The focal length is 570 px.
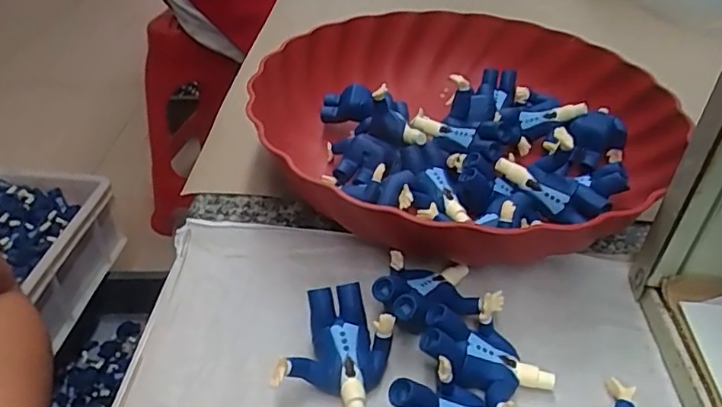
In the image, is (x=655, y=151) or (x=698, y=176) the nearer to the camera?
(x=698, y=176)

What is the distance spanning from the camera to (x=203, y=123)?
156.7cm

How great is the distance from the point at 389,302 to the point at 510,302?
6.2cm

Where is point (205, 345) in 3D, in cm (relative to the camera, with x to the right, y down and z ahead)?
(-6.9, 6.3, 25.3)

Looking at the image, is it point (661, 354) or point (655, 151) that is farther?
point (655, 151)

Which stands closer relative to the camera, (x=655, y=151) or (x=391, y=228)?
(x=391, y=228)

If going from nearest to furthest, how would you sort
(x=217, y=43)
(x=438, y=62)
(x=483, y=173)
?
(x=483, y=173) < (x=438, y=62) < (x=217, y=43)

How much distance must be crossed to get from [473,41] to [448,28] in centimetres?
2.1

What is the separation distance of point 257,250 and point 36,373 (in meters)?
0.112

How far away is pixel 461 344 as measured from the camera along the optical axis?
0.234 metres

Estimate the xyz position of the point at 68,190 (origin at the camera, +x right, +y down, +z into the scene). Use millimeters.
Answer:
(-556, -24, 1089)

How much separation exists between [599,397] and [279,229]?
0.562ft

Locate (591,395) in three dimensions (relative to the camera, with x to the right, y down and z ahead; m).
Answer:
(0.096, 0.080, 0.238)

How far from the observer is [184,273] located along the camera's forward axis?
0.932 ft

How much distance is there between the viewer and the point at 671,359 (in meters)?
0.246

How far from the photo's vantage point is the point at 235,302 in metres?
0.275

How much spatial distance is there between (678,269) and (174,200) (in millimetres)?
1203

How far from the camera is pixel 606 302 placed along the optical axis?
11.02 inches

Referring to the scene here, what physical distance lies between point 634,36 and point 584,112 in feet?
1.176

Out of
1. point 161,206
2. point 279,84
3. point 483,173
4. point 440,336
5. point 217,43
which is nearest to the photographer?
point 440,336

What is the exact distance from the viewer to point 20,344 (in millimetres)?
261

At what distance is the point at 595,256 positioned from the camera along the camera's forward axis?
29.9 centimetres

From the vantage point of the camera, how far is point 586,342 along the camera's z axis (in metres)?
0.260
